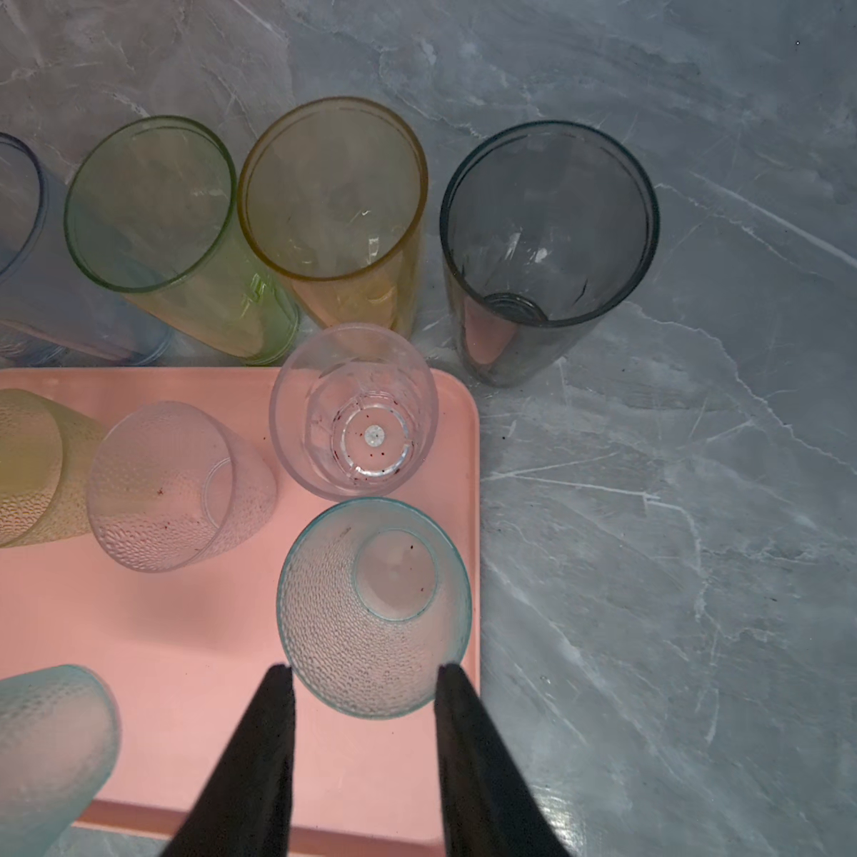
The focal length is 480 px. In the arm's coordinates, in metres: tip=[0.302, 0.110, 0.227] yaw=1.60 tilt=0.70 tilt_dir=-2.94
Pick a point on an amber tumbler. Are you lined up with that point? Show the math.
Amber tumbler: pixel (328, 138)
Spot straight below the gripper: (412, 613)
Error right in the image: about -0.034 m
Error up in the image: about 0.194 m
Image right, in the arm's axes = (cos(yaw), sin(yaw)) = (cos(1.60), sin(1.60)) = (-0.029, 1.000)
Image up, in the arm's axes = (-sin(yaw), cos(yaw)) = (-1.000, -0.029)
Move = error right * image right + error up * image up = -0.034 * (-0.029, 1.000) + 0.194 * (-1.000, -0.029) = (-0.193, -0.040) m
Goal = tip + move = (0.302, 0.110) + (-0.193, -0.040) = (0.109, 0.070) m
Distance to move = sqrt((-0.193)^2 + (-0.040)^2) = 0.197 m
Lined up (within 0.02 m)? 0.197 >= 0.02, so no
